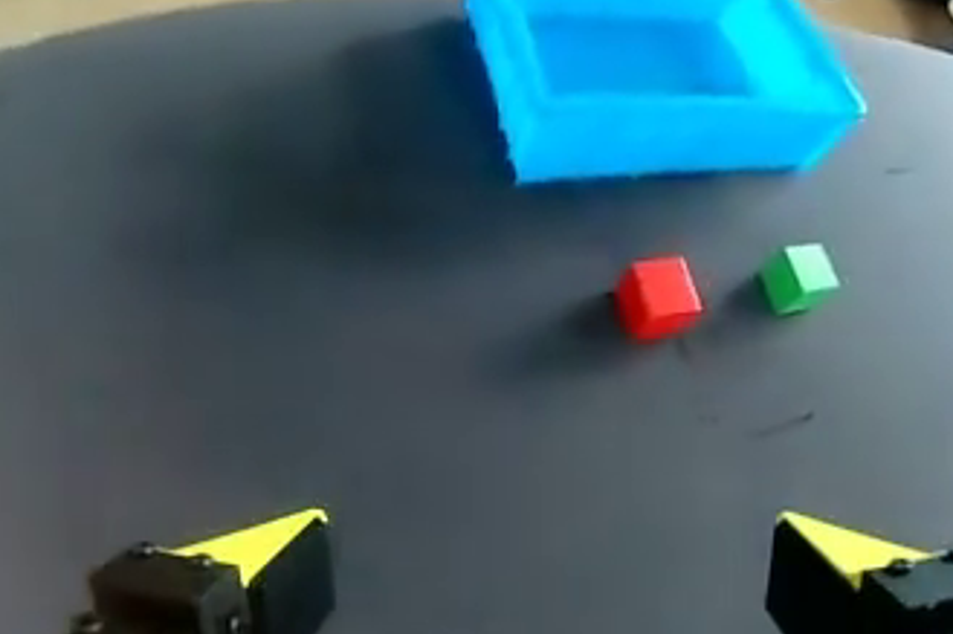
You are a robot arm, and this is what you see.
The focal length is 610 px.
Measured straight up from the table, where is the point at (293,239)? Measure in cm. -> Its height is 0 cm.
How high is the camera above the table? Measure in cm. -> It's 27 cm up.
